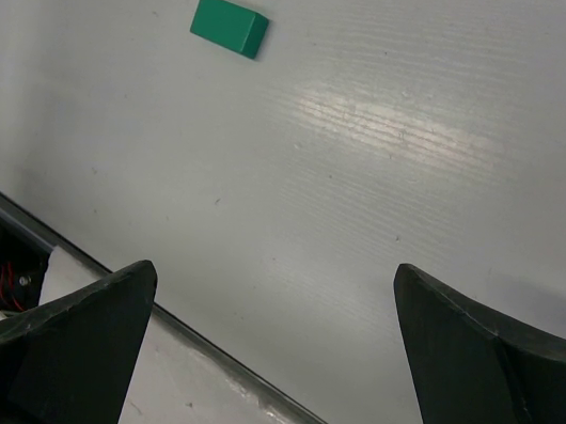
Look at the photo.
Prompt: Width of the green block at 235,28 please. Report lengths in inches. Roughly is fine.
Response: 1 inch

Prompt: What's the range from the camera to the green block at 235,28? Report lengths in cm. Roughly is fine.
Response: 30 centimetres

